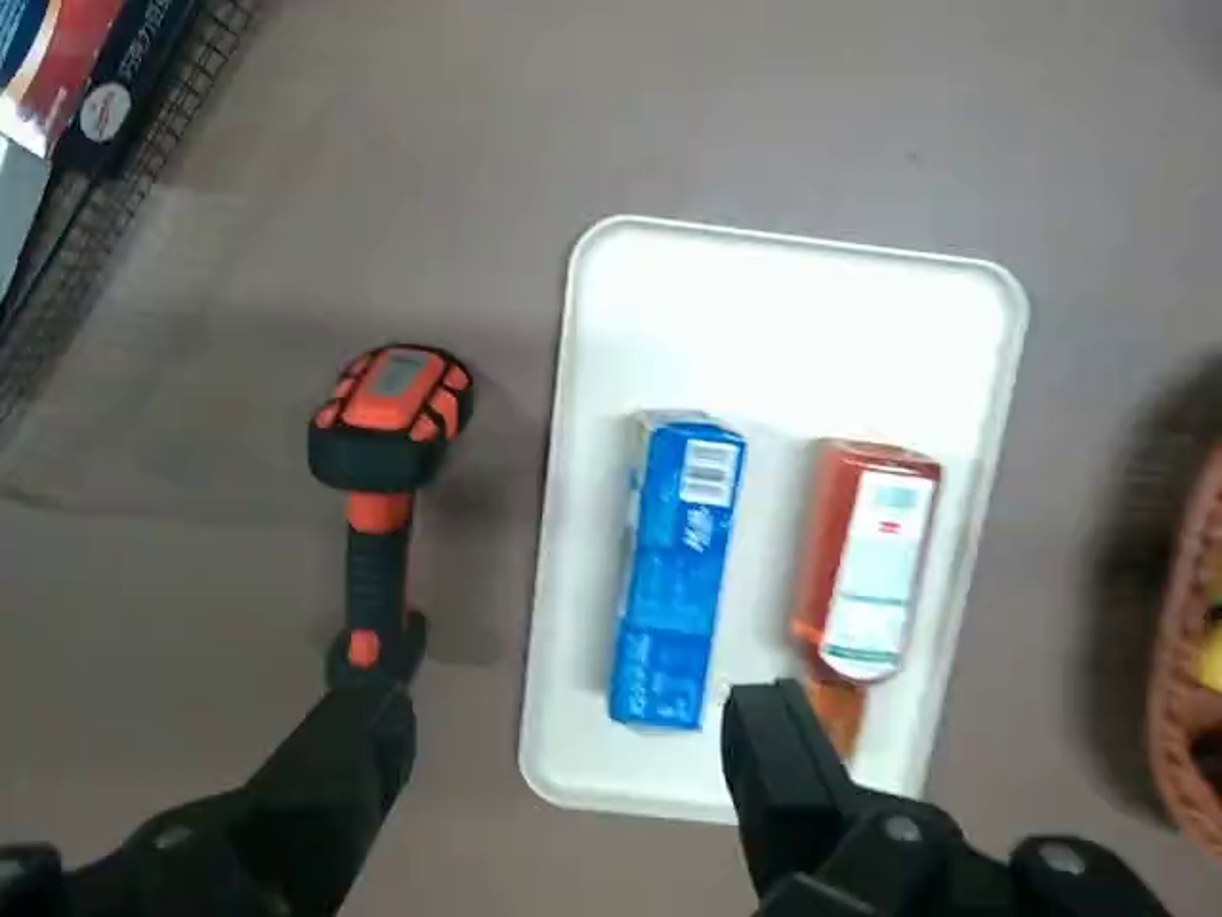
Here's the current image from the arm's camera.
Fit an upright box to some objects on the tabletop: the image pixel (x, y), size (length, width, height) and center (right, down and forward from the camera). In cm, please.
1. orange black handheld scanner: [388, 423], [18.0, 6.6, 9.7], [-11.9, 3.0, 41.0] cm

